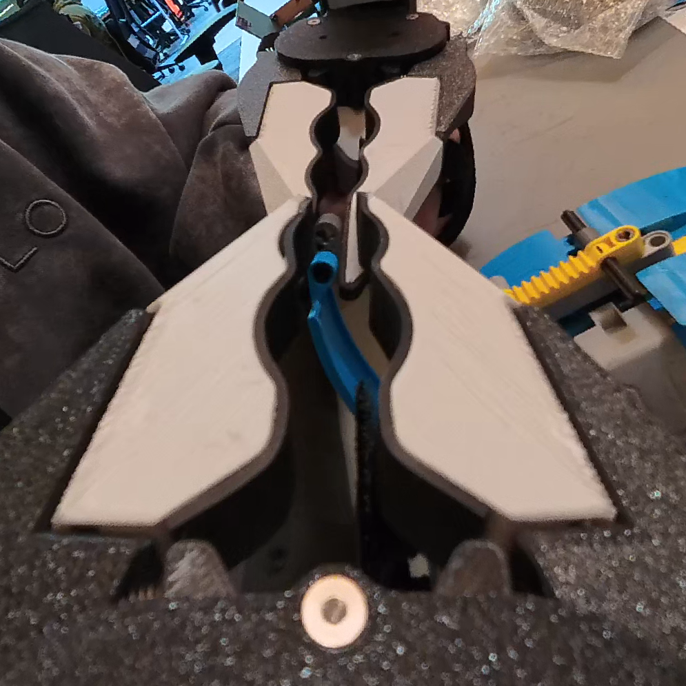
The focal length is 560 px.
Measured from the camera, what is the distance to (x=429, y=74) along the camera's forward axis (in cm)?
19.7

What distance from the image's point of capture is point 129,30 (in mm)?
4063

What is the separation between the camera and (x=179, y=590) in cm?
6.1

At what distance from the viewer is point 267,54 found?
0.22 metres

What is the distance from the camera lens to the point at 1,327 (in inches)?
11.39

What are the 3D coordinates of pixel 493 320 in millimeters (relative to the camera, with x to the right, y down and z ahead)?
(25, -4, 92)

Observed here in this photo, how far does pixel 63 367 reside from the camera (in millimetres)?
308

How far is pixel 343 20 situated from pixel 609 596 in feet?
0.78

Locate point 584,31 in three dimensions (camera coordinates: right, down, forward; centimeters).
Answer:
(15.1, -19.5, 32.0)

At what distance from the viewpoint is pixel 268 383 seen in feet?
0.27

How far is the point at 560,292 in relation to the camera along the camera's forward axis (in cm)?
17.2

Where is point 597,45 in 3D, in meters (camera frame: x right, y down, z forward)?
(0.155, -0.182, 0.313)

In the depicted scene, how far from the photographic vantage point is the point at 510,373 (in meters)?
0.08
